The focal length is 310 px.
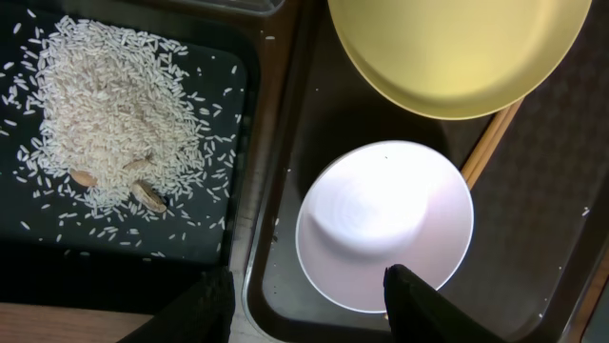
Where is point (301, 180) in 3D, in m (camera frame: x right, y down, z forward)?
(-0.004, 0.006, 0.232)

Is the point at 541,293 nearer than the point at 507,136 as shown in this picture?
No

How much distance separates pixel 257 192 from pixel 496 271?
0.222m

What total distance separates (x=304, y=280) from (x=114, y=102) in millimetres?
189

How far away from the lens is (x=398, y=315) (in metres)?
0.083

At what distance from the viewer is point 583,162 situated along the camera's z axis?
25.8 cm

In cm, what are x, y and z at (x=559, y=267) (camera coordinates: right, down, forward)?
(23.1, 8.7, 28.0)

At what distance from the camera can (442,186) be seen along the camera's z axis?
0.218m

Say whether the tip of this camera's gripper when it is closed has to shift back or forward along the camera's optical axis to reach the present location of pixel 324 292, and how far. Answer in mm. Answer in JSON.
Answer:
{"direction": "forward", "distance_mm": 113}

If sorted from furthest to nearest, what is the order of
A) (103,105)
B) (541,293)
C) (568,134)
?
(541,293)
(568,134)
(103,105)

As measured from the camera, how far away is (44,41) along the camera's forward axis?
0.624 feet

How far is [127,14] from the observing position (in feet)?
0.632

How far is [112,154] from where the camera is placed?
207mm

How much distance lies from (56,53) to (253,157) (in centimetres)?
13.9

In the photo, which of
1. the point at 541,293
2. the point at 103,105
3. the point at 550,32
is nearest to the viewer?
the point at 103,105

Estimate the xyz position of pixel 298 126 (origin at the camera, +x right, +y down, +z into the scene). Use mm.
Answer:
(-6, -33, 222)

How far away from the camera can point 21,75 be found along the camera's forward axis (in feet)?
0.633

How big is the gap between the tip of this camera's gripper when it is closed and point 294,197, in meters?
0.140

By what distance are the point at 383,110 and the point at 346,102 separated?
0.028 metres

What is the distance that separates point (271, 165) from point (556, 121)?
0.230 metres

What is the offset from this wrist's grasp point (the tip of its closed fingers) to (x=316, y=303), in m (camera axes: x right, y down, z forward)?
(0.009, 0.076, 0.163)

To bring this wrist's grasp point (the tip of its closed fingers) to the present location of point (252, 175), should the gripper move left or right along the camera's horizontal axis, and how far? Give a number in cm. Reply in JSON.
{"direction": "left", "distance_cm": 3.9}

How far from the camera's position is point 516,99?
22.0 centimetres

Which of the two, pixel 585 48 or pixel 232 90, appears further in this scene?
pixel 585 48

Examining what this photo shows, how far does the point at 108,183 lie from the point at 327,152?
15.5cm

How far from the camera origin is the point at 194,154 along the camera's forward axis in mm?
217
